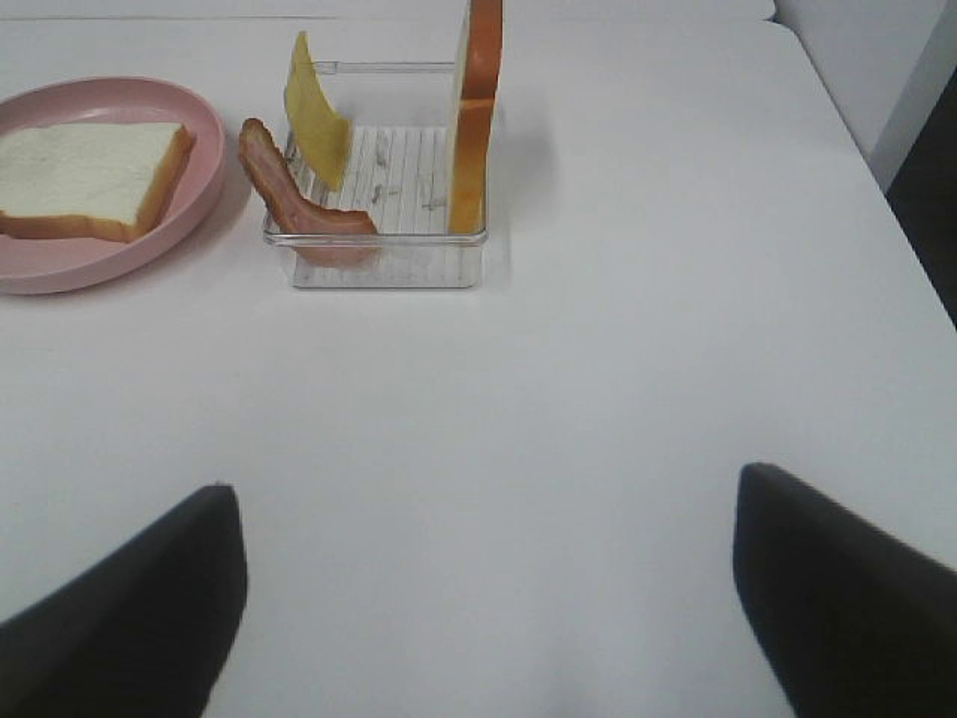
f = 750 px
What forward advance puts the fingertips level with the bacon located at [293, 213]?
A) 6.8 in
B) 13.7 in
B
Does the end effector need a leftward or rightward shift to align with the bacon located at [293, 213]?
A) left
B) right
A
